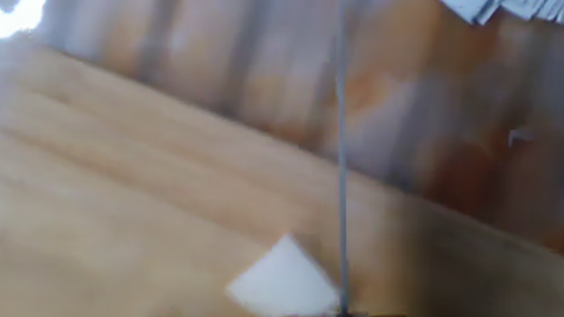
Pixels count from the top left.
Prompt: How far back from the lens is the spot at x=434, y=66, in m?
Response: 0.319 metres

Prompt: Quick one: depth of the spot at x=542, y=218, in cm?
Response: 31.3 centimetres

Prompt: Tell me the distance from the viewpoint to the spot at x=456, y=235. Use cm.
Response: 30.4 centimetres

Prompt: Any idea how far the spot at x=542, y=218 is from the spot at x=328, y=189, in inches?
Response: 3.6 inches

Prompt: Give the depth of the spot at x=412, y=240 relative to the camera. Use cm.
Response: 30.6 centimetres

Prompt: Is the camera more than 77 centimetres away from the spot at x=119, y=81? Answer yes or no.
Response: No

